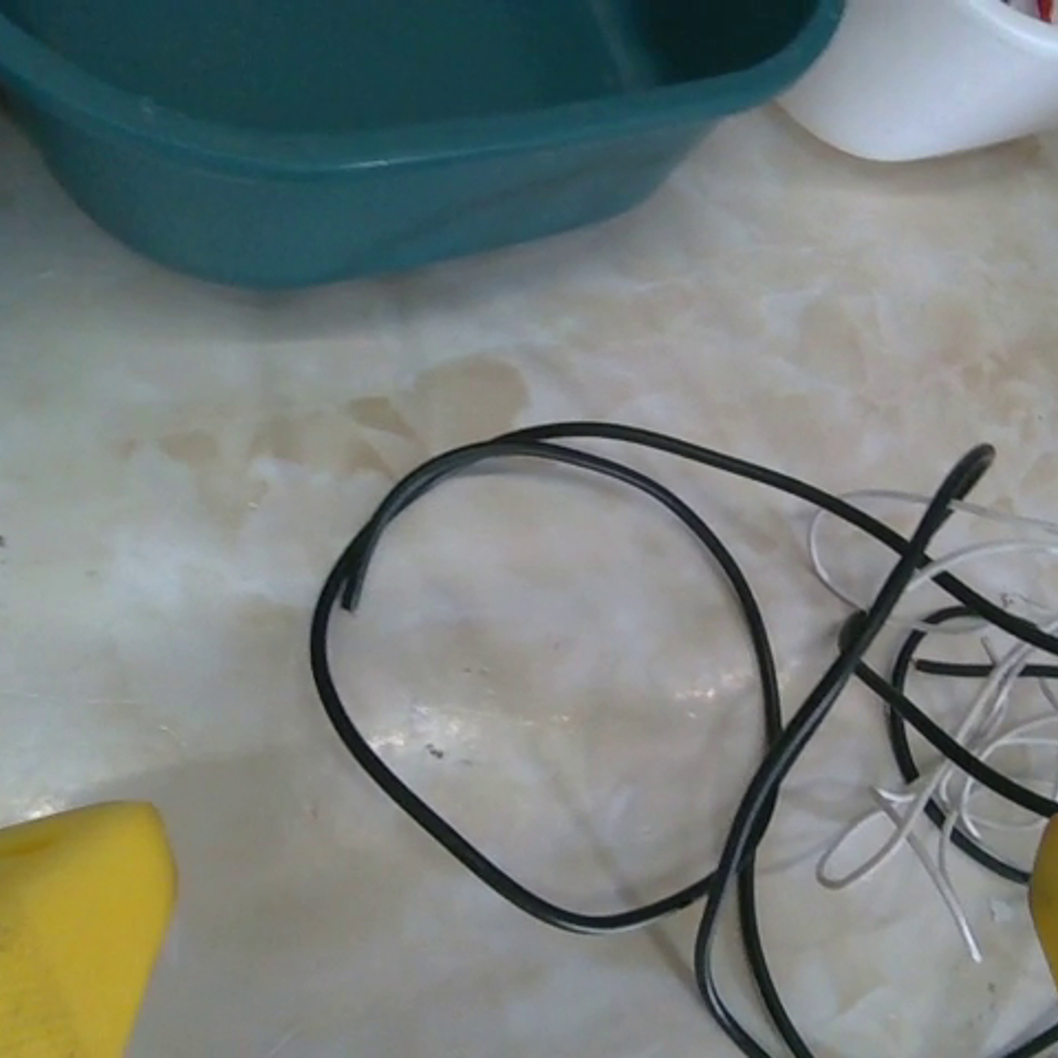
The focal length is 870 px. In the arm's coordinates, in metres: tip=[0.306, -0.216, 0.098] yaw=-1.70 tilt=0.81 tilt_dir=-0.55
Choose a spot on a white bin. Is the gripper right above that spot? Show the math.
White bin: pixel (922, 78)
Where the gripper would land: (434, 819)
Offset right in the picture ≈ 0.098 m
Offset up in the picture ≈ 0.169 m
Picture right, in the arm's axes = (cos(yaw), sin(yaw)) = (cos(-1.70), sin(-1.70)) = (-0.129, -0.992)
Picture up, in the arm's axes = (-sin(yaw), cos(yaw)) = (0.992, -0.129)
Move = offset right × picture right + offset up × picture up = 0.098 × (-0.129, -0.992) + 0.169 × (0.992, -0.129) = (0.155, -0.119) m
Target = tip + move = (0.306, -0.216) + (0.155, -0.119) = (0.461, -0.335) m
Distance to move = √(0.155² + (-0.119)²) = 0.195 m
Lined up (within 0.02 m)? 0.195 ≥ 0.02, so no
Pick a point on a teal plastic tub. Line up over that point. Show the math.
Teal plastic tub: pixel (254, 142)
Where the gripper would land: (434, 819)
Offset right in the picture ≈ -0.044 m
Offset up in the picture ≈ 0.090 m
Picture right, in the arm's axes = (cos(yaw), sin(yaw)) = (cos(-1.70), sin(-1.70)) = (-0.129, -0.992)
Picture up, in the arm's axes = (-sin(yaw), cos(yaw)) = (0.992, -0.129)
Move = offset right × picture right + offset up × picture up = -0.044 × (-0.129, -0.992) + 0.090 × (0.992, -0.129) = (0.095, 0.032) m
Target = tip + move = (0.306, -0.216) + (0.095, 0.032) = (0.401, -0.184) m
Distance to move = √(0.095² + 0.032²) = 0.100 m
Lined up to begin with (within 0.02 m)? 0.100 ≥ 0.02, so no
